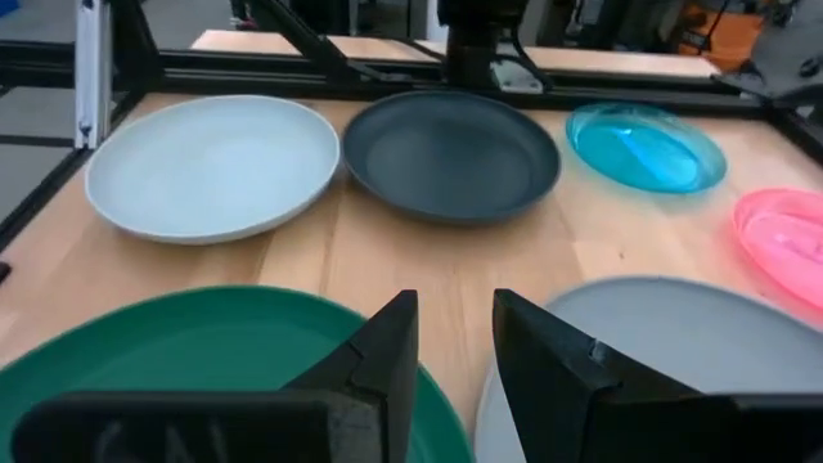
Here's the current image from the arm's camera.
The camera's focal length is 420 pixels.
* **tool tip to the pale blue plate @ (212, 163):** 33.3 centimetres.
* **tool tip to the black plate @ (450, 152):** 30.3 centimetres.
